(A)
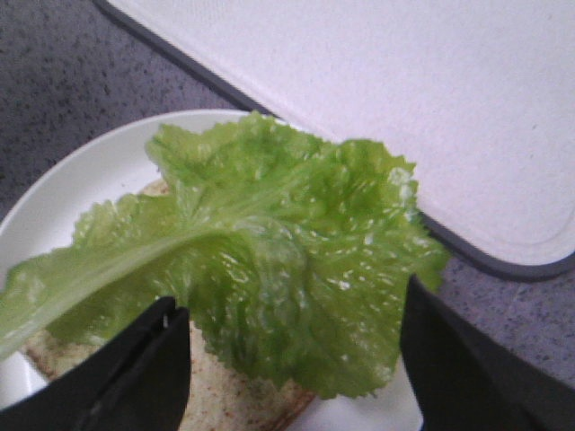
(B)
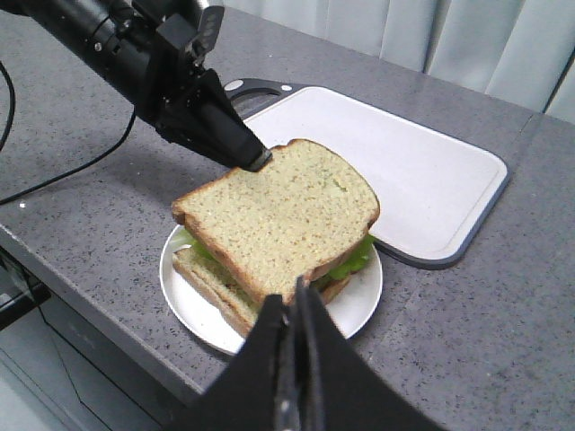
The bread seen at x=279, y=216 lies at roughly 34 cm from the camera.
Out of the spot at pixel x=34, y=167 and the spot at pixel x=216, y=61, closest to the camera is the spot at pixel x=34, y=167.
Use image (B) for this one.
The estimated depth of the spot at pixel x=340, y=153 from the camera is 53 cm.
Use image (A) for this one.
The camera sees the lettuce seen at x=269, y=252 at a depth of 16 cm.
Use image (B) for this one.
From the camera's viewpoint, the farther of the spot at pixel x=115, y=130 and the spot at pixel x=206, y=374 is the spot at pixel x=115, y=130.
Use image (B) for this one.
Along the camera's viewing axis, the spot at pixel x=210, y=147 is 35 cm out.
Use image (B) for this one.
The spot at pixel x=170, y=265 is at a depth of 36 cm.
